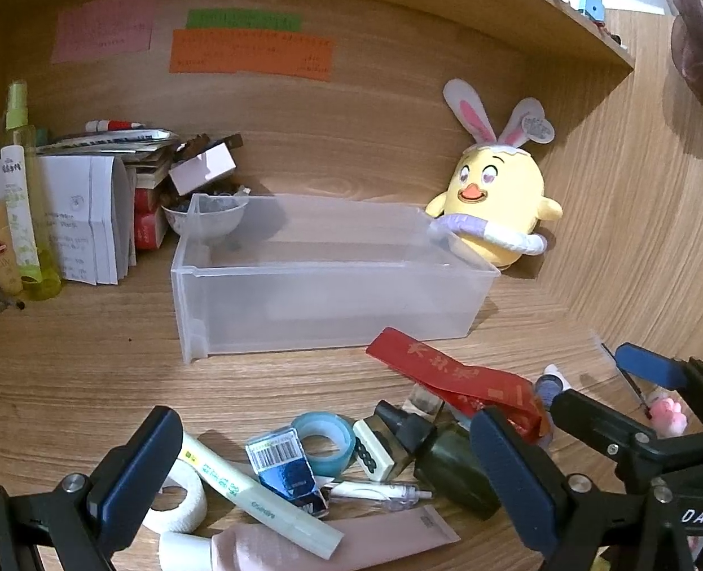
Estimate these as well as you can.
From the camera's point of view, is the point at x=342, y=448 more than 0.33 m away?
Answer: No
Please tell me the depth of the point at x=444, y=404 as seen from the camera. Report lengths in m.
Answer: 0.24 m
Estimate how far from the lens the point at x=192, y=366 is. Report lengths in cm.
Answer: 23 cm
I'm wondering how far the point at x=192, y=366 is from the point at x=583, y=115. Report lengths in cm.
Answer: 55 cm
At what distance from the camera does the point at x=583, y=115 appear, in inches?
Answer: 14 in
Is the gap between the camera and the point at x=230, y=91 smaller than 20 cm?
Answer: No
